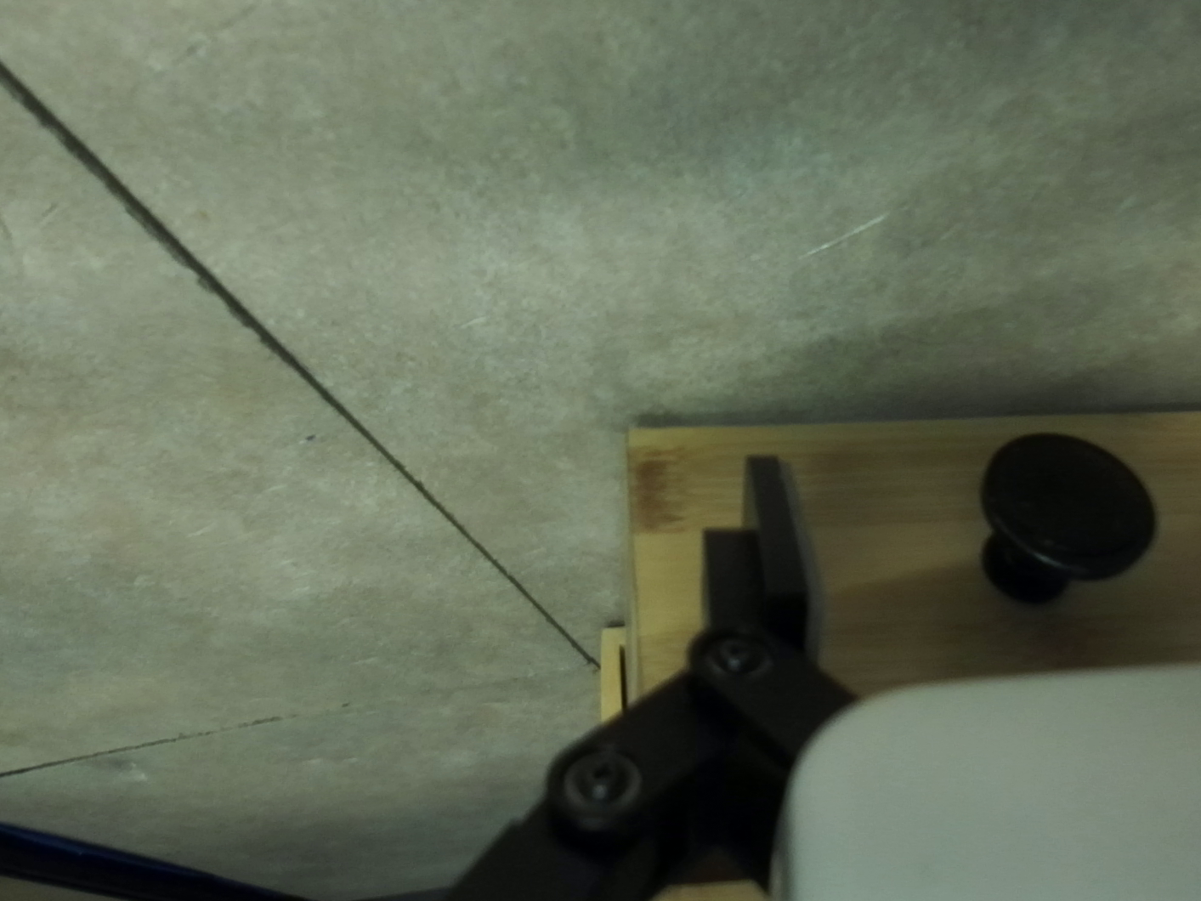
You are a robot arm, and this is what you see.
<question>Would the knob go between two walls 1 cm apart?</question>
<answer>No</answer>
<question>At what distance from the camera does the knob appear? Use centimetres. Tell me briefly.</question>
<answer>About 16.2 cm from the camera.</answer>
